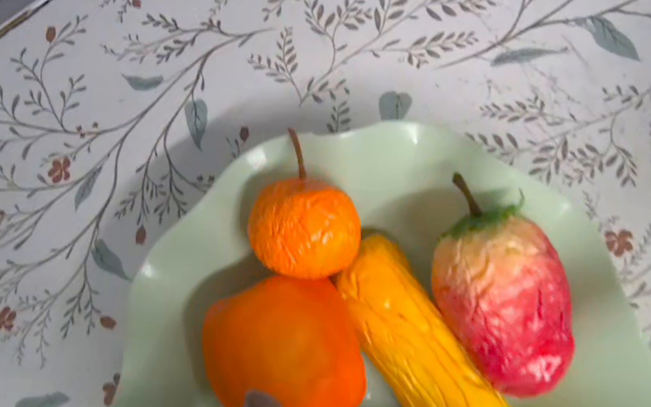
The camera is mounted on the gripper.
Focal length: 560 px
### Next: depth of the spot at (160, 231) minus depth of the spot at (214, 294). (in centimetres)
5.1 centimetres

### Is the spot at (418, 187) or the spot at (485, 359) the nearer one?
the spot at (485, 359)

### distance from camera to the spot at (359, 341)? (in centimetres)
27.4 centimetres

